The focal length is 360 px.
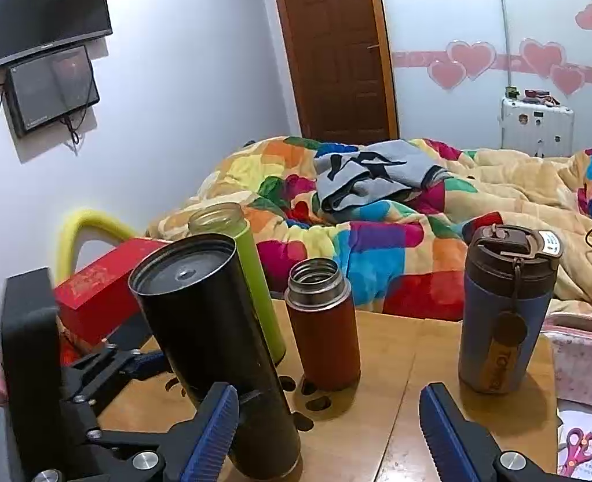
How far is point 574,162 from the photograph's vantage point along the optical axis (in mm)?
793

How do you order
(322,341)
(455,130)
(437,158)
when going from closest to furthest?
(322,341)
(437,158)
(455,130)

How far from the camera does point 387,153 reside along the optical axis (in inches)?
38.64

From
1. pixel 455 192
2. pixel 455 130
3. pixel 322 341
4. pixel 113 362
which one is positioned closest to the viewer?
pixel 113 362

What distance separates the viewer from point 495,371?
261 millimetres

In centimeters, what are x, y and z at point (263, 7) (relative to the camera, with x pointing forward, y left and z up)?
(255.4, 30.7, 198.5)

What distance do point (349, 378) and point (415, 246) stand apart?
353 millimetres

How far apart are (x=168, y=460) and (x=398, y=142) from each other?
1.064m

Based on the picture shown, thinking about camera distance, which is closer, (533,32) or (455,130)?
(533,32)

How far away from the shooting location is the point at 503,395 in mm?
286

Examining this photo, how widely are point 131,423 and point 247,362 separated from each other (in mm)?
257

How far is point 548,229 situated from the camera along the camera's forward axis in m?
0.543

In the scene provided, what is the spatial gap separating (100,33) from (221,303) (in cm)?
169.0

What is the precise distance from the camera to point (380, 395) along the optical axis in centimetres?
32.3

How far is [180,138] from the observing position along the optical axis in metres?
1.909

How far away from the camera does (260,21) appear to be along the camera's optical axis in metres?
2.541

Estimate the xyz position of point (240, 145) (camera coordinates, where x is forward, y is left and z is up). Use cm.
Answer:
(244.4, 39.5, 67.8)

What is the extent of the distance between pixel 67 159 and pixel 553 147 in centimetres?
219.2

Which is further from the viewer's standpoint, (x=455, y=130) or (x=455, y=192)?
(x=455, y=130)

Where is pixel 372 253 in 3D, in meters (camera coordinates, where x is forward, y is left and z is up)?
(0.632, -0.136, -0.021)

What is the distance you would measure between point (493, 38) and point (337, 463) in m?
2.219

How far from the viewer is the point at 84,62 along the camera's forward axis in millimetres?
1205

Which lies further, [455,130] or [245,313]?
[455,130]
